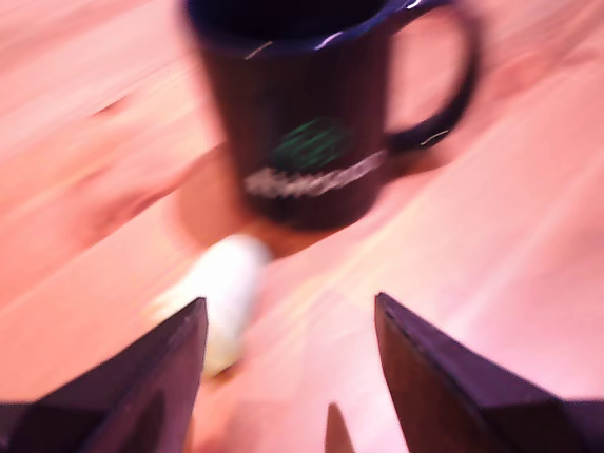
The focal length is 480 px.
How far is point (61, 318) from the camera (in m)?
0.206
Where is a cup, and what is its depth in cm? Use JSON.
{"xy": [309, 84], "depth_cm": 15.9}
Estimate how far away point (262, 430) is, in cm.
16.7
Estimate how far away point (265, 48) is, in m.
0.152
